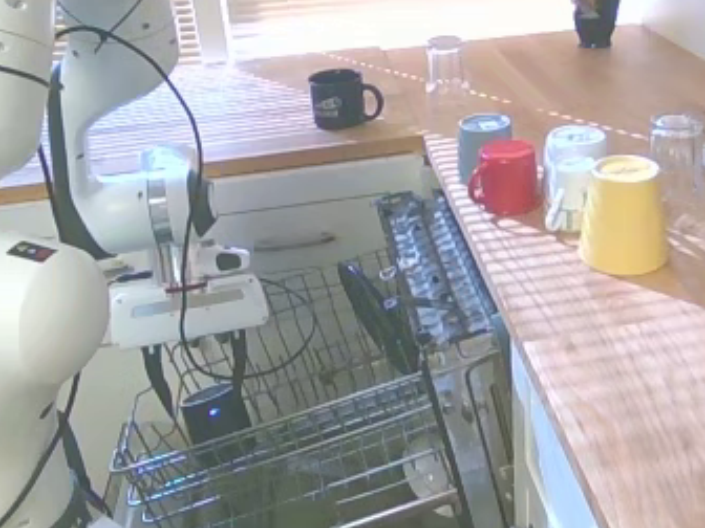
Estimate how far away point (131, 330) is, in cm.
105.9
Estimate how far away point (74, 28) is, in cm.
79.9
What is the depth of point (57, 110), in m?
0.857
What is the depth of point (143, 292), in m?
1.063
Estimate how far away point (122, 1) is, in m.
0.784
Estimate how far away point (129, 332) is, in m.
1.058
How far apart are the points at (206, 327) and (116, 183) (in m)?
0.236
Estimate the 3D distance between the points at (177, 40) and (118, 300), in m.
0.389
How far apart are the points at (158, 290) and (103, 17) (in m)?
0.417
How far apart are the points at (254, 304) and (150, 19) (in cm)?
43.7
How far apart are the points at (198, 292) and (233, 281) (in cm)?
4.8
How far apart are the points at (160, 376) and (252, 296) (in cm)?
15.5
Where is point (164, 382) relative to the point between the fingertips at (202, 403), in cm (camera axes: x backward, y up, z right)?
2.1, 3.4, -4.3
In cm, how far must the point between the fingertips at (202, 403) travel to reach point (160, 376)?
6.8
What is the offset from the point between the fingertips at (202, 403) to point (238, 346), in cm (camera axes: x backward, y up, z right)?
-0.2, 7.6, 4.7
